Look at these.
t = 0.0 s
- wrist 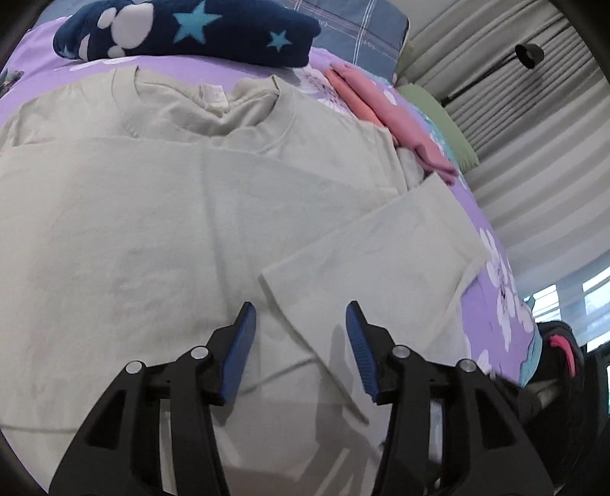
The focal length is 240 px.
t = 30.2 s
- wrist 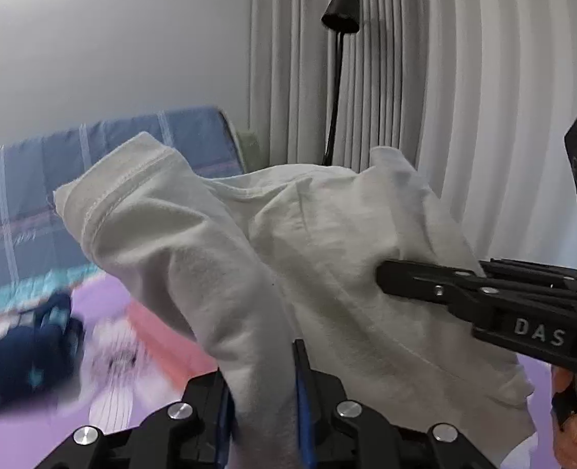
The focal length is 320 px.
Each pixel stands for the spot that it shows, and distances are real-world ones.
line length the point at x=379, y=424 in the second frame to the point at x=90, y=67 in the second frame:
1.356 m.
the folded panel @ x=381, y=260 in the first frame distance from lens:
0.178 m.
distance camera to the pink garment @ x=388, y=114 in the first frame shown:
0.266 m.
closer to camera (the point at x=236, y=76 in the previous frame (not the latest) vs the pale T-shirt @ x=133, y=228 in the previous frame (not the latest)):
The pale T-shirt @ x=133, y=228 in the previous frame (not the latest).
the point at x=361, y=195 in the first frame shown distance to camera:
0.201 m.
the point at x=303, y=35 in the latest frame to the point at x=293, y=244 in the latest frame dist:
1.320 m.
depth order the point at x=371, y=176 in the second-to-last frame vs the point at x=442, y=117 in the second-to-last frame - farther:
The point at x=442, y=117 in the second-to-last frame.
